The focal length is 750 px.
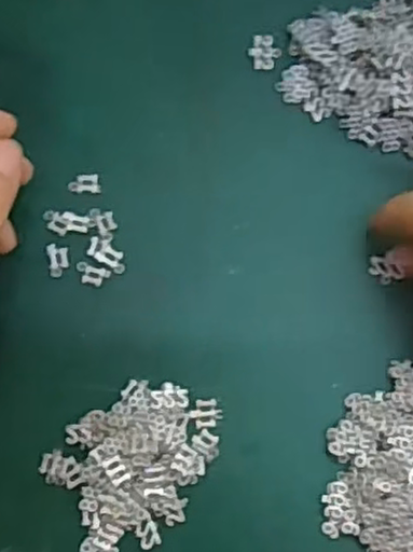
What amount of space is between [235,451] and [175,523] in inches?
1.44

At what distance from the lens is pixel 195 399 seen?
29.7 cm

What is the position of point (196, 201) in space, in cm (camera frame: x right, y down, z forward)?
(-0.3, -3.0, 30.8)

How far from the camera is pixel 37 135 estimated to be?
309 millimetres

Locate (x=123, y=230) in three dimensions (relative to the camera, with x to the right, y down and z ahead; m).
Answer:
(-0.033, -0.018, 0.305)

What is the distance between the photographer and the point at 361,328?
0.996ft

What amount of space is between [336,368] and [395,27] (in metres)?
0.14

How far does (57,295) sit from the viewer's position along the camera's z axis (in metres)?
0.30

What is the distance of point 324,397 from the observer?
11.77 inches

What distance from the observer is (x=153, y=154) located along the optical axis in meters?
0.31

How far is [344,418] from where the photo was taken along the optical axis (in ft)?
0.97

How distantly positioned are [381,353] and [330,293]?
32 mm

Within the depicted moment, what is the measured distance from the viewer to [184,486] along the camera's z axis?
292mm

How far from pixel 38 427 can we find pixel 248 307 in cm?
9.5

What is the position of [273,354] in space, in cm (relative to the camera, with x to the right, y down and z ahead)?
(2.7, 3.2, 30.2)

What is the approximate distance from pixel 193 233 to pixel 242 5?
0.317ft

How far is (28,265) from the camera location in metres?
0.30

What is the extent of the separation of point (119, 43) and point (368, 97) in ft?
0.34
